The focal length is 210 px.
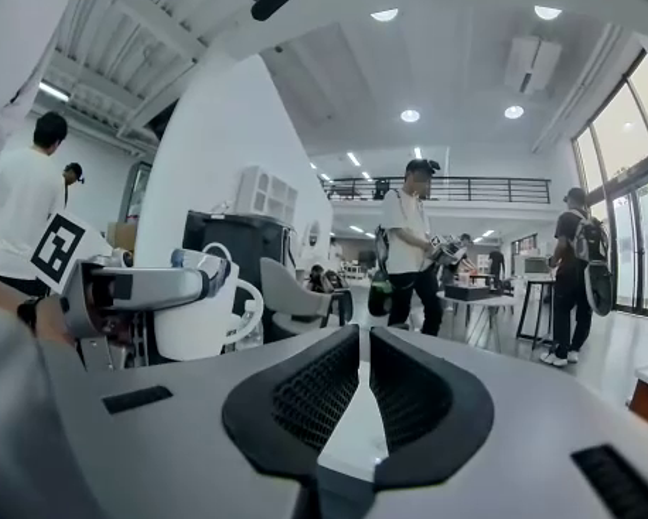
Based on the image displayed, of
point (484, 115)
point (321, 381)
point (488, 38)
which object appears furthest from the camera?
point (484, 115)

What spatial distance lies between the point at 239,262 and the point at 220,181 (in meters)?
1.466

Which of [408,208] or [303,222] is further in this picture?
[303,222]

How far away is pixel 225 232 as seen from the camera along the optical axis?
1381 millimetres

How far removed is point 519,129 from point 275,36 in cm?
652.8

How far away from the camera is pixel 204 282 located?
0.606 ft

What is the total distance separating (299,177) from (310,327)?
2981mm

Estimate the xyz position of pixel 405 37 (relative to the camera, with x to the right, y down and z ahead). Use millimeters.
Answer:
(1438, -4398, 2664)

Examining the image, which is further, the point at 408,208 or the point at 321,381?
the point at 408,208

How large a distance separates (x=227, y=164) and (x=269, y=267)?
1.882m

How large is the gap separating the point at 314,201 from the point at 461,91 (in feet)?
14.544

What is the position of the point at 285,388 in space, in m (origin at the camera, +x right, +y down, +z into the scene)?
(-0.015, 0.046, 0.074)

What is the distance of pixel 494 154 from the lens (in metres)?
4.409

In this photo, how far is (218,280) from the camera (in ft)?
0.671

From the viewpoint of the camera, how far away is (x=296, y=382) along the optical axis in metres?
0.079

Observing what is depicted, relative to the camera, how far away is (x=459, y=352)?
0.244ft

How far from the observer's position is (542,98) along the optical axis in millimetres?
2422

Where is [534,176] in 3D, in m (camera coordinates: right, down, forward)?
(5.742, -2.111, 3.859)

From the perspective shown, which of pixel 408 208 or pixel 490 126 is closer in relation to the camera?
pixel 408 208

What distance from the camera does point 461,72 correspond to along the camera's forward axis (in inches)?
115.74

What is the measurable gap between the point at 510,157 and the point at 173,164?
7239 millimetres

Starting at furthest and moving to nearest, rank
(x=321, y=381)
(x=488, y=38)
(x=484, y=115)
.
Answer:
1. (x=484, y=115)
2. (x=488, y=38)
3. (x=321, y=381)

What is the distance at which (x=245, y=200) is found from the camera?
261.4cm
